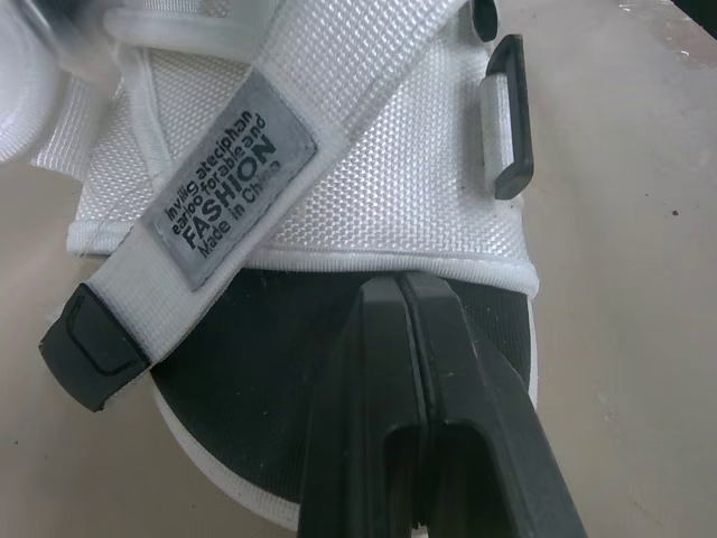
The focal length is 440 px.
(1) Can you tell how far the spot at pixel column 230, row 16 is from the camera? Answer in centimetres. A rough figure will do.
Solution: 9
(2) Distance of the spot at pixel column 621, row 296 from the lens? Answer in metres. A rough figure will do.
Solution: 0.12
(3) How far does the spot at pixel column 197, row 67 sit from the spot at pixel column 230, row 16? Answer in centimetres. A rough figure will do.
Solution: 2
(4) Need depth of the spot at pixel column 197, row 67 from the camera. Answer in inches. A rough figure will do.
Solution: 4
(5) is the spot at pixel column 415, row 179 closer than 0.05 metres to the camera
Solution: Nope
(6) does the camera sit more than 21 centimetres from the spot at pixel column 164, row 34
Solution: Nope
